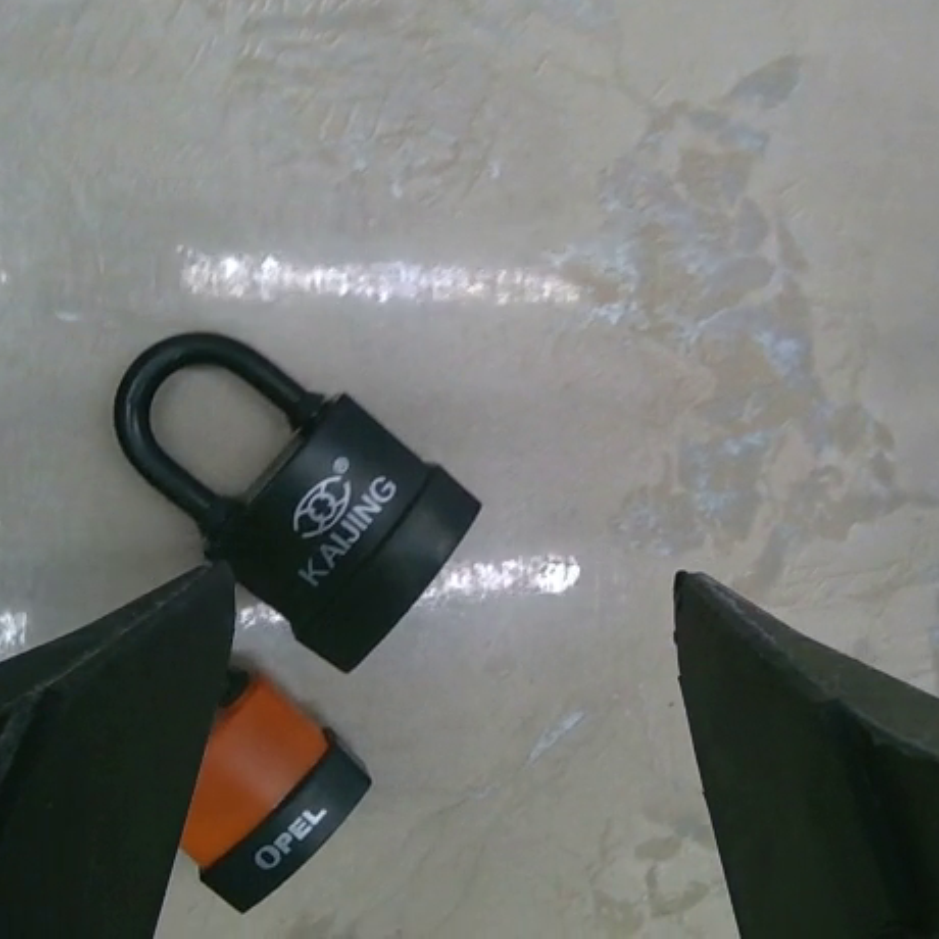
Determine whether the orange padlock near (280, 784) is within 0.18 m of the end-effector fingertips. Write 1 for yes and 0 for no.
1
At what distance from the camera does the black padlock near (348, 525) appear?
about 0.194 m
I'm aiming for the black padlock near (348, 525): left or right from here?
left
